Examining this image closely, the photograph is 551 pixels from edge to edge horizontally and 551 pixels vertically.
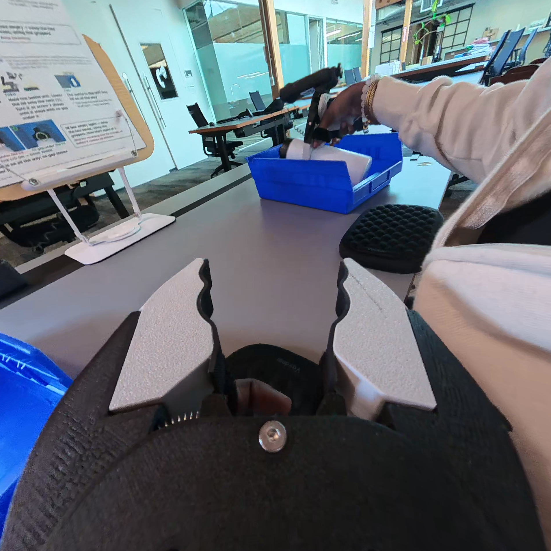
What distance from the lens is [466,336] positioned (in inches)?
6.55

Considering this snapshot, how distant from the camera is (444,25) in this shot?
492.3cm

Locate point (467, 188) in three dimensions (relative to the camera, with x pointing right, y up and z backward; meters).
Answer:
(1.642, 0.747, -1.988)

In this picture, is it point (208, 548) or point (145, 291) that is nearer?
point (208, 548)

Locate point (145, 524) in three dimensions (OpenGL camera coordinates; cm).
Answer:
(-2.1, -4.1, -3.9)

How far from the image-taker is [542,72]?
0.840 feet

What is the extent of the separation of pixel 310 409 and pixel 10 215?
191.4 cm

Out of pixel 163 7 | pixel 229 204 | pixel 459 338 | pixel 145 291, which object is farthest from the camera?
pixel 163 7

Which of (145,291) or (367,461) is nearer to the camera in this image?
(367,461)

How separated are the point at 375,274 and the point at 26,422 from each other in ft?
1.33

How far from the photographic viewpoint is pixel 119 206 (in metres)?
1.91

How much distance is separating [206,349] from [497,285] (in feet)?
0.62

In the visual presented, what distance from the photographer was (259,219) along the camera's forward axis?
0.52m

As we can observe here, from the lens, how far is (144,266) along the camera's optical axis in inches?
17.02

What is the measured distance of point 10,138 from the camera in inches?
15.30

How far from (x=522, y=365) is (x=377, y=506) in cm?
17.1

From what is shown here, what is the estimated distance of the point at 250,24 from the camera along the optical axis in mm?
4817

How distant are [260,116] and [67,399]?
3.03 meters

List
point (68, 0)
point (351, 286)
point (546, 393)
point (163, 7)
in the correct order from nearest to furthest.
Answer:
point (351, 286) < point (546, 393) < point (68, 0) < point (163, 7)

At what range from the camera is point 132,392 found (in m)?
0.06

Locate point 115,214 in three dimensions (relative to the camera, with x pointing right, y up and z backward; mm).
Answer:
(-2201, 842, -3207)

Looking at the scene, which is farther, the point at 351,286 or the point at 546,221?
the point at 546,221

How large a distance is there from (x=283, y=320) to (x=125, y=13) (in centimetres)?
593.1
